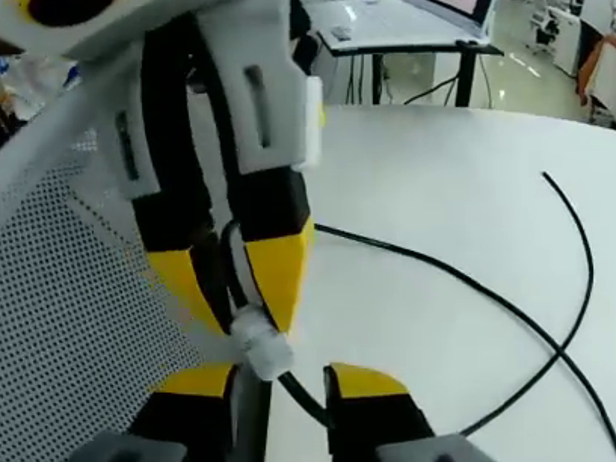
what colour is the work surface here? white
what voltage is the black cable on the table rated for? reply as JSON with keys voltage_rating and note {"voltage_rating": null, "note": "can't tell from the photo, no readable marking on the cable"}
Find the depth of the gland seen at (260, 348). approximately 4.5 inches
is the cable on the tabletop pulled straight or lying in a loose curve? lying in a loose curve
